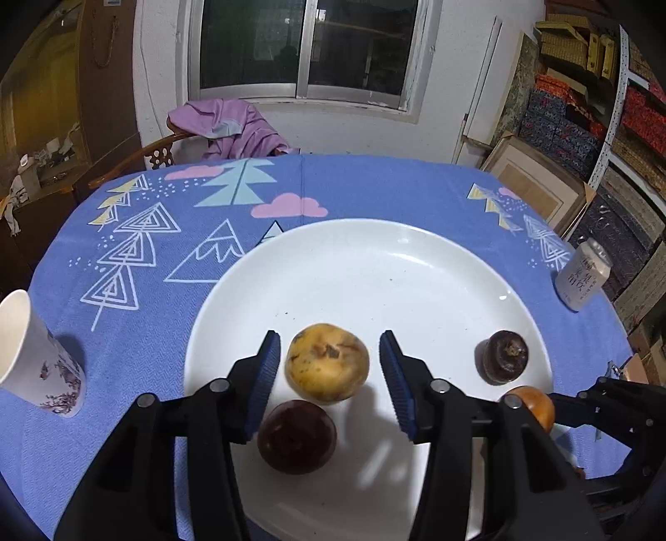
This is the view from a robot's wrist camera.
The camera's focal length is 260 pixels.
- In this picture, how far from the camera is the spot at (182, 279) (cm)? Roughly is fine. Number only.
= 20
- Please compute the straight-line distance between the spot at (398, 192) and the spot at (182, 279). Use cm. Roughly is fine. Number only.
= 30
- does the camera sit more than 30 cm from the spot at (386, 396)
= Nope
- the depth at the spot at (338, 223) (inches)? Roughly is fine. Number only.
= 9
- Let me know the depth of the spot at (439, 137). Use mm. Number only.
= 1154
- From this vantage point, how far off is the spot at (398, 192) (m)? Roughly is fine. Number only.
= 0.35
